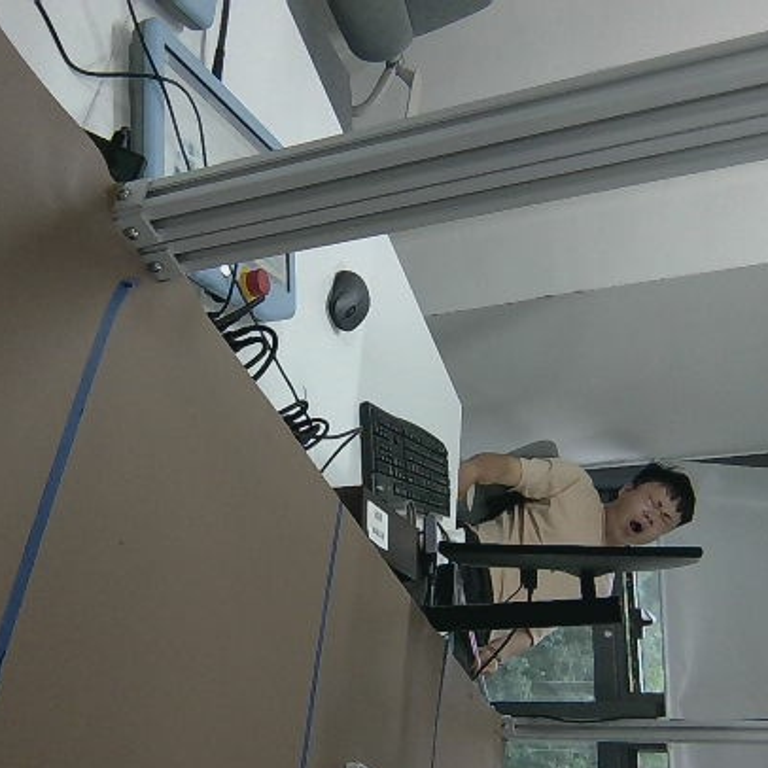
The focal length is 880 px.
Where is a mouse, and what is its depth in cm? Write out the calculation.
Pixel: (349, 303)
Edges: (349, 271), (349, 330)
Size in pixels = 330 - 271 = 59 px
True size ≈ 8.6 cm
Distance from the camera = focal length * true size / size in pixels = 880 * 8.6 / 59 = 128.3 cm
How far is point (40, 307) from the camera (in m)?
0.509
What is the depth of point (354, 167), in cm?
51.3
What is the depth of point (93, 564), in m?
0.532
